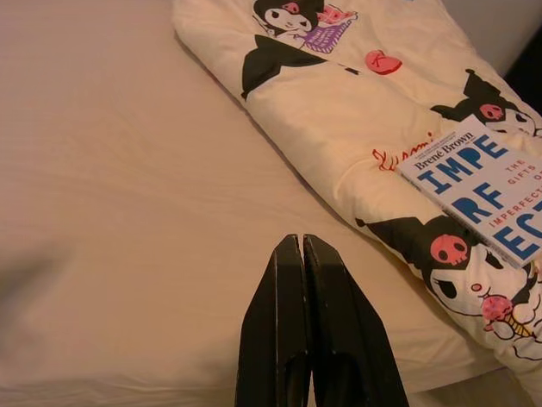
the point at 335,135–the book at 492,191 distance: 228 millimetres
the book at 492,191 depth: 476 millimetres
Euclidean the point at 222,206–the point at 165,157: 130 millimetres
the point at 432,272 → the point at 292,78 length: 362 millimetres
the point at 279,314 / the point at 302,360 distance: 10 millimetres
the point at 335,135 depth (from camera): 527 millimetres
closer to viewer the point at 432,272 vs the point at 222,206: the point at 432,272
